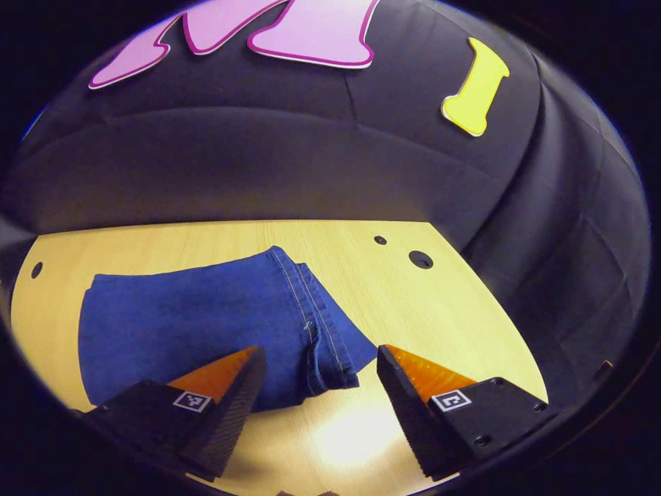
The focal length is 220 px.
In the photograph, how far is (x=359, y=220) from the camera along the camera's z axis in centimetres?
49.4

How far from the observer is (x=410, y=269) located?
1.324 ft

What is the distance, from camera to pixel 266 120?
0.229m

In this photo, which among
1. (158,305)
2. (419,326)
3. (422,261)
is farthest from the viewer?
(422,261)

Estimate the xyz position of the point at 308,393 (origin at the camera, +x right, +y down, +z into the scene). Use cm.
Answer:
(-2.2, 17.5, 18.6)

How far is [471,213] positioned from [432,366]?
1.974 feet

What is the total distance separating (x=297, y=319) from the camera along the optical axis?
26.1 centimetres

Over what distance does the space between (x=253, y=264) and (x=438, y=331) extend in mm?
315

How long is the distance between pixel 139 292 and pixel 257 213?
250mm

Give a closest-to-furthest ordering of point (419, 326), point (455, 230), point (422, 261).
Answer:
point (419, 326) < point (422, 261) < point (455, 230)

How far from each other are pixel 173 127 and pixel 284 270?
28.3 centimetres

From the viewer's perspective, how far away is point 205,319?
0.223 meters

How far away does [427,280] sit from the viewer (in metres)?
0.391

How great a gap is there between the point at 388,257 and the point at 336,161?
0.739 feet

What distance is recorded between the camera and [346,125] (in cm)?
26.7

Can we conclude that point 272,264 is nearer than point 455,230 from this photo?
Yes

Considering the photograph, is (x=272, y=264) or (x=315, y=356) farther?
(x=272, y=264)

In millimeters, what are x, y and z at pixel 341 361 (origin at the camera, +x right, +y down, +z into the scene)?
(14, 148, 223)

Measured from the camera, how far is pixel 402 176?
0.383 m

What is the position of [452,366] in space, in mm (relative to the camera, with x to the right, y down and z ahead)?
(186, 200, 248)

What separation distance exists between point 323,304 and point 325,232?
0.187 metres

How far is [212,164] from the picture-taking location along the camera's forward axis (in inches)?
10.13

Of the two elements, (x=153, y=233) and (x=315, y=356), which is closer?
(x=315, y=356)
